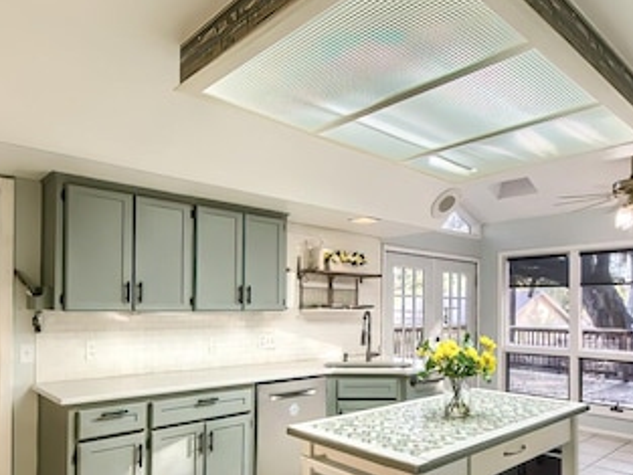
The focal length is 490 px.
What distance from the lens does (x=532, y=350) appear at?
5.69m

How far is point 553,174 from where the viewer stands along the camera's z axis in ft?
15.7

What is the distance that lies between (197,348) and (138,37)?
7.79 ft

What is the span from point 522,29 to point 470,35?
19cm

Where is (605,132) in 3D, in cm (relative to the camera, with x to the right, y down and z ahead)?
(163, -58, 262)

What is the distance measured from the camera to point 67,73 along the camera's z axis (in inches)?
102

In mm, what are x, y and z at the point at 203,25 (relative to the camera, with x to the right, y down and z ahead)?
(-451, -887, 2340)

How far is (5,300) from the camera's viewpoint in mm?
3344

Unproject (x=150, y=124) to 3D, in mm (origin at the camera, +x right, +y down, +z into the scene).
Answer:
(-879, -598, 3008)

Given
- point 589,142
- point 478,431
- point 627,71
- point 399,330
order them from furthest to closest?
point 399,330 > point 589,142 > point 627,71 > point 478,431

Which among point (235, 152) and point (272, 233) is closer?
point (235, 152)

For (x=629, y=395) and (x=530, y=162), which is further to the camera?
(x=629, y=395)

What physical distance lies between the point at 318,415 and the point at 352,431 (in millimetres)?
1994

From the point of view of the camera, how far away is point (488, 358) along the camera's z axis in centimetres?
231

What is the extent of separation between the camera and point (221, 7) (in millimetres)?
2227

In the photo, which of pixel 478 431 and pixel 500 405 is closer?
pixel 478 431

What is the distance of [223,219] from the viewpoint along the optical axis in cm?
392

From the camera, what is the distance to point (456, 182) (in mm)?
3583

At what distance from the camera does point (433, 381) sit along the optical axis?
4.15m

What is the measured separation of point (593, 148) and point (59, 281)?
3349 millimetres

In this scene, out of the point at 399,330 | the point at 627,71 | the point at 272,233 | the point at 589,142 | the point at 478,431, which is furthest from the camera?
the point at 399,330

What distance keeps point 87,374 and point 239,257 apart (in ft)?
4.32

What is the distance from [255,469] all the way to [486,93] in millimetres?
2898
